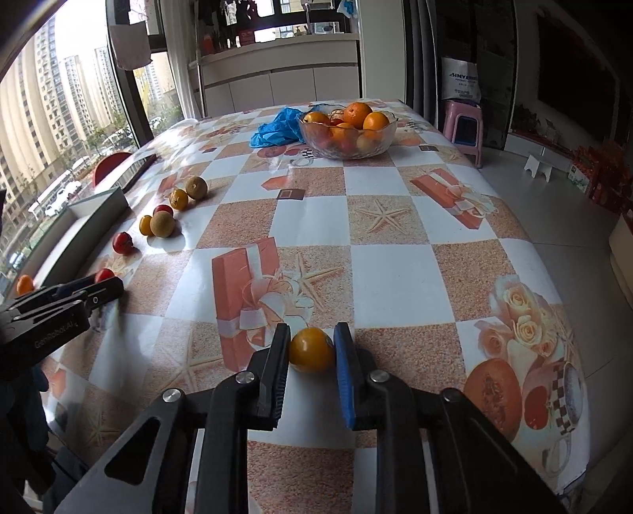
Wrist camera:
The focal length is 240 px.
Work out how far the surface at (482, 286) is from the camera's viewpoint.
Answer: The depth is 13.6cm.
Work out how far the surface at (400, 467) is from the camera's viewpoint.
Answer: The depth is 4.0cm.
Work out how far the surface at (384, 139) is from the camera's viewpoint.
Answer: The depth is 24.5cm.
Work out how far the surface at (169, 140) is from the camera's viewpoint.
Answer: The depth is 50.9cm.
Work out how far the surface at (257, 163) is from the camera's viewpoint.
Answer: The depth is 29.2cm.
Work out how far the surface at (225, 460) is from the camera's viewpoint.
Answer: The depth is 4.3cm.
